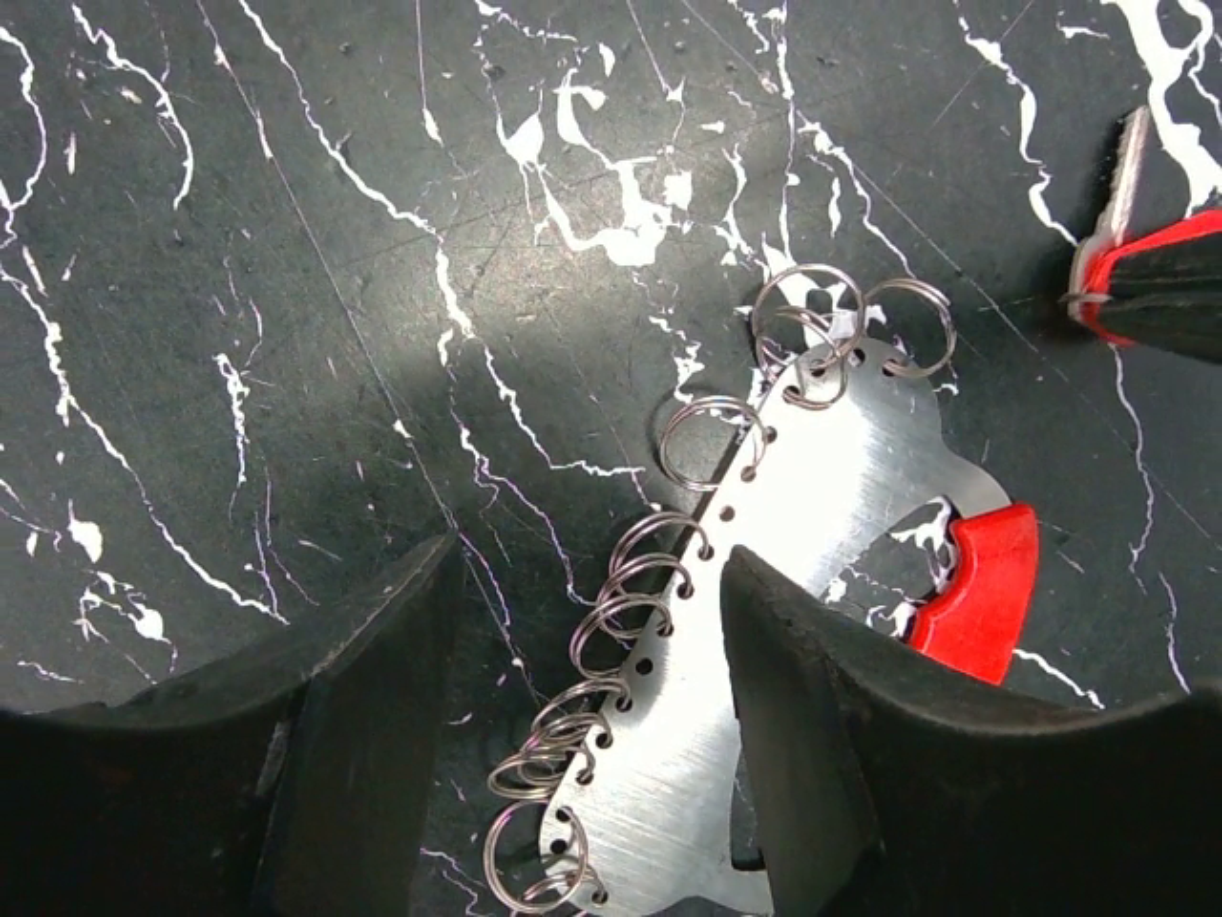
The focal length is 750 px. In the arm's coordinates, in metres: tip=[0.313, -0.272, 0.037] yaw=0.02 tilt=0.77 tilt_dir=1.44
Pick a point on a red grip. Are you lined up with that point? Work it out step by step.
Red grip: at (969, 629)
Spot straight below the gripper: (577, 537)
Error right in the picture ≈ 0.095 m
Error up in the picture ≈ -0.024 m
Picture right, in the arm's axes = (cos(yaw), sin(yaw)) = (cos(0.02), sin(0.02)) = (1.000, 0.020)
Picture up, in the arm's axes = (-sin(yaw), cos(yaw)) = (-0.020, 1.000)
Move = error right × picture right + error up × picture up = 0.095 × (1.000, 0.020) + (-0.024) × (-0.020, 1.000) = (0.095, -0.022) m
New position = tip + move = (0.313, -0.272) + (0.095, -0.022) = (0.408, -0.294) m
Length of the move = √(0.095² + (-0.022)²) = 0.098 m
Lined up (within 0.02 m)? 0.098 ≥ 0.02, so no
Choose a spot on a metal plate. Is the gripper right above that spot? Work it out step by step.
Metal plate: at (846, 469)
Spot straight below the gripper: (577, 537)
Error right in the picture ≈ 0.062 m
Error up in the picture ≈ 0.016 m
Picture right, in the arm's axes = (cos(yaw), sin(yaw)) = (cos(0.02), sin(0.02)) = (1.000, 0.020)
Picture up, in the arm's axes = (-sin(yaw), cos(yaw)) = (-0.020, 1.000)
Move = error right × picture right + error up × picture up = 0.062 × (1.000, 0.020) + 0.016 × (-0.020, 1.000) = (0.062, 0.017) m
New position = tip + move = (0.313, -0.272) + (0.062, 0.017) = (0.375, -0.255) m
Length of the move = √(0.062² + 0.017²) = 0.064 m
Lined up (within 0.02 m)? 0.064 ≥ 0.02, so no
